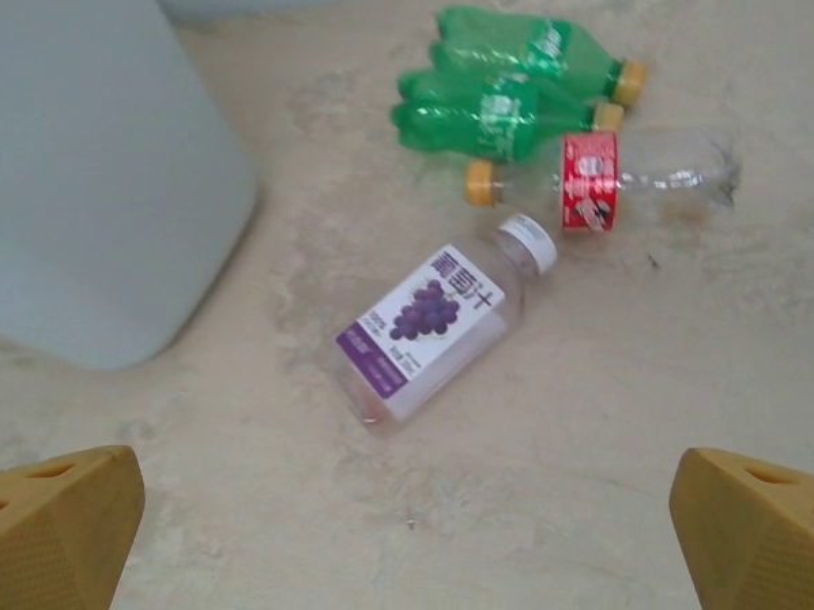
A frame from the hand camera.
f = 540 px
* **lateral move to align with the purple grape label @ (440, 317):** 0.7in right
* **camera range to the purple grape label @ (440, 317):** 12.3in
